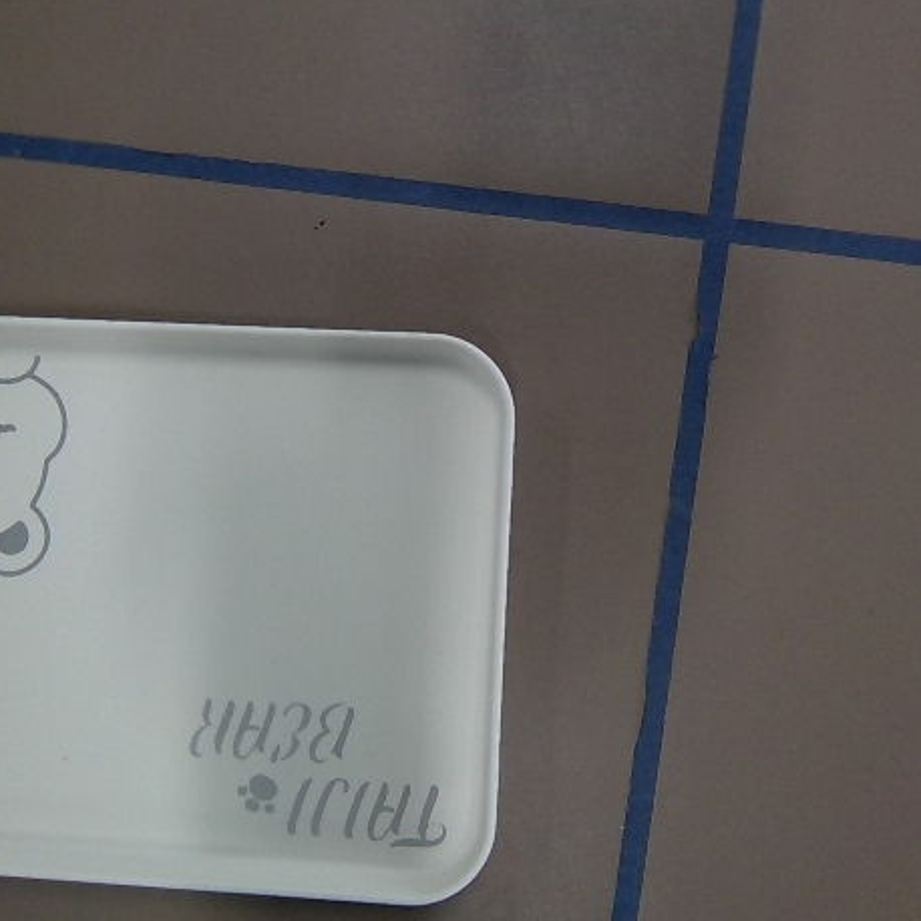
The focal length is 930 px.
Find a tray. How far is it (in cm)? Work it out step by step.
Pixel: (161, 580)
Edges: (143, 882), (166, 324)
Size in pixels = √((166 − 143)² + (882 − 324)²) = 558 px
Actual size ≈ 22.6 cm
Distance = focal length × actual size / size in pixels = 930 × 22.6 / 558 = 37.7 cm
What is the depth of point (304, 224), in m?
0.380
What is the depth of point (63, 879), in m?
0.375
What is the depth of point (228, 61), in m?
0.383
